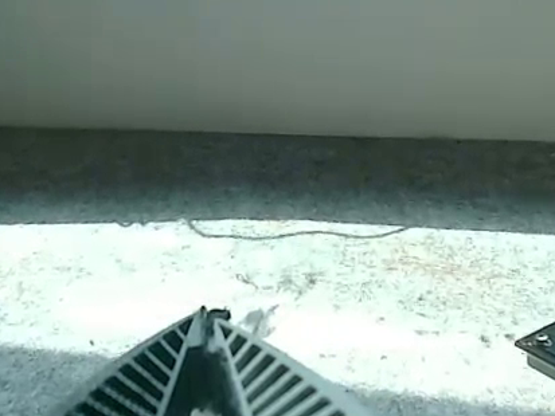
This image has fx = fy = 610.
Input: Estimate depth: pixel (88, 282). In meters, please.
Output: Measured from the camera, pixel (88, 282) is 0.376 m away.
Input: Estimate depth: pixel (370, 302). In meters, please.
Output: Measured from the camera, pixel (370, 302) is 0.351 m away.
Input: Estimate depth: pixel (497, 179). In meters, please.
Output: Measured from the camera, pixel (497, 179) is 0.448 m away.
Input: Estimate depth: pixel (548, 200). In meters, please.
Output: Measured from the camera, pixel (548, 200) is 0.424 m away.
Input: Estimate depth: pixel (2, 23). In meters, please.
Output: Measured from the camera, pixel (2, 23) is 0.501 m away.
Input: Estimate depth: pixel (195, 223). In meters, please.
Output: Measured from the camera, pixel (195, 223) is 0.421 m away.
